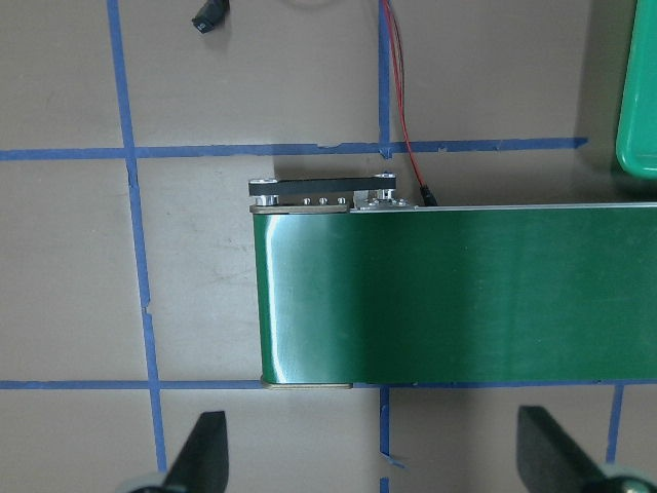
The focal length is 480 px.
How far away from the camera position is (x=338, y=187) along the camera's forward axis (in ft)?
1.296

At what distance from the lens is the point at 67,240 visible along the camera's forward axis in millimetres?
468

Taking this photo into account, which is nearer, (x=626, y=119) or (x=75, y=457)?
(x=626, y=119)

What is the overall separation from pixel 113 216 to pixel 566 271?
1.353ft

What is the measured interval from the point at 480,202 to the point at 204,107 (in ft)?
0.892

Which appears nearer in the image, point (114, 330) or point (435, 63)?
point (435, 63)

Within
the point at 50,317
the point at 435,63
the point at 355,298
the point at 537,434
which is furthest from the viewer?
the point at 50,317

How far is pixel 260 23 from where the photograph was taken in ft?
1.380

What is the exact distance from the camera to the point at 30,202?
460mm

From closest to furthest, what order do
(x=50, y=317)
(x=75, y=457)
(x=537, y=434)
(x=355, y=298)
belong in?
(x=537, y=434) → (x=355, y=298) → (x=50, y=317) → (x=75, y=457)

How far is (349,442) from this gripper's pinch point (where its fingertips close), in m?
0.377

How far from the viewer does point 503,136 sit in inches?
17.18

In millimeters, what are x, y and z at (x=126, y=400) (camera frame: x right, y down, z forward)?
(-216, 160, 503)

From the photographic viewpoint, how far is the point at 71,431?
20.19 inches

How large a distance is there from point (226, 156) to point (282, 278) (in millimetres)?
135

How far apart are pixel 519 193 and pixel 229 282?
29.2 cm

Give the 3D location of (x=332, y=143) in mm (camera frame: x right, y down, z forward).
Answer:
(1, -97, 441)

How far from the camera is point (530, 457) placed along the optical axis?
0.443 feet

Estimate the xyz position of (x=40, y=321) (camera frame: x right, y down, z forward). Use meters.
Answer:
(-0.298, 0.075, 0.487)

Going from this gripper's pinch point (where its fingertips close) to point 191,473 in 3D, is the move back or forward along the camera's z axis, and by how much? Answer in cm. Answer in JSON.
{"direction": "back", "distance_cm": 4.8}

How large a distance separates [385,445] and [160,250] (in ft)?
1.011

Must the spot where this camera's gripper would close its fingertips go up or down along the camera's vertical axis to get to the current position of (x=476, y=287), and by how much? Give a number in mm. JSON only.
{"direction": "up", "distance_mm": 25}

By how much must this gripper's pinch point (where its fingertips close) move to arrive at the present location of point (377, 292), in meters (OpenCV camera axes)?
(0.026, -0.021, 0.236)

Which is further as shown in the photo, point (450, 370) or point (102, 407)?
point (102, 407)

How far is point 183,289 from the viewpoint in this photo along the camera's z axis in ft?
1.560

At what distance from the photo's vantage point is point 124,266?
0.472 m

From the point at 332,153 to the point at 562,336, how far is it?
25.6 cm
